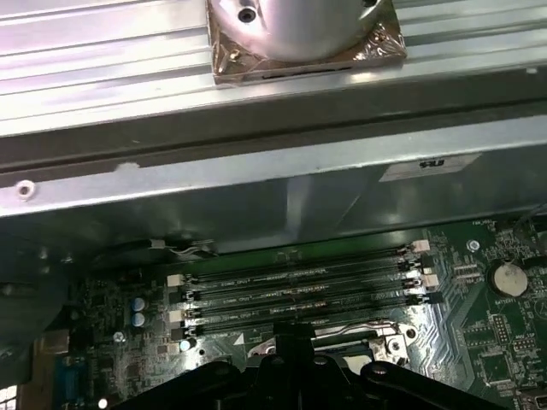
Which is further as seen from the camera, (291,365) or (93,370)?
(93,370)

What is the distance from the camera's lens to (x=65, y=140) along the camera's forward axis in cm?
7.7

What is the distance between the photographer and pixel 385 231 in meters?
0.217

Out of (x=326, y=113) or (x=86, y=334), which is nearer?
(x=326, y=113)

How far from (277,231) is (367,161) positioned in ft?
0.389

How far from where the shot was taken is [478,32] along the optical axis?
281 mm

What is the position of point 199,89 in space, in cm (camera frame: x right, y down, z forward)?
(-6.1, -9.9, 27.8)

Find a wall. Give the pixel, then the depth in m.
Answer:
[256,179], 0.075 m

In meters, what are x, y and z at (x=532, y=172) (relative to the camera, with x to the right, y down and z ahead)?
(0.108, -0.016, 0.140)

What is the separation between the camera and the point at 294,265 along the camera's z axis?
8.59 inches

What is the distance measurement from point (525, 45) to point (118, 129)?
333mm

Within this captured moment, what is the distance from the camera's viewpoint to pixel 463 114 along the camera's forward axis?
77mm

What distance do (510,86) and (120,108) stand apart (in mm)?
272

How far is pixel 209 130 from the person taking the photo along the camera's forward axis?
7.6cm

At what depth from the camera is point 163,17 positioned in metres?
0.297

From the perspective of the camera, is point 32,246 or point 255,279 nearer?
point 32,246

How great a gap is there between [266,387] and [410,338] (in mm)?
142

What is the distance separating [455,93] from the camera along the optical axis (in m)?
0.077
